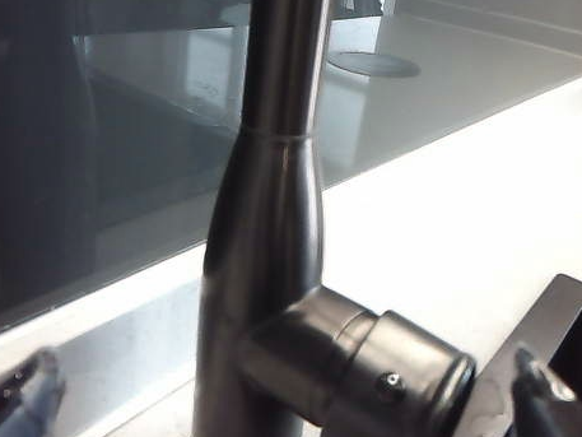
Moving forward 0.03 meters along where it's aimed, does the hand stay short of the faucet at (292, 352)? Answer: yes
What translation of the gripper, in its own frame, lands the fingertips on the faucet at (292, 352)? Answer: left by 0.006 meters, then down by 0.065 meters, then forward by 0.059 meters
